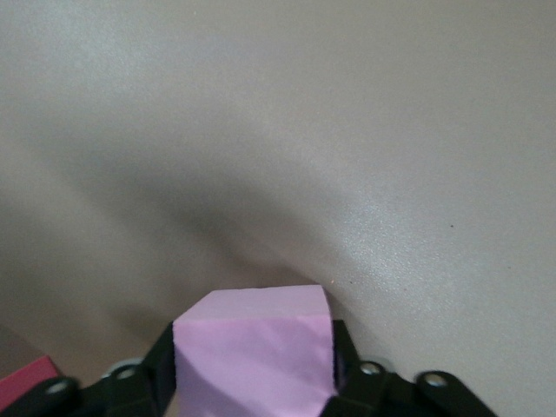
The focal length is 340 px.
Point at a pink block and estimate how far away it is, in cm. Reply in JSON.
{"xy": [254, 347], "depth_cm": 12.4}
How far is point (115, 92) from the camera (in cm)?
19.3
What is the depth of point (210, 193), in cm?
18.9
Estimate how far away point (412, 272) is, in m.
0.182
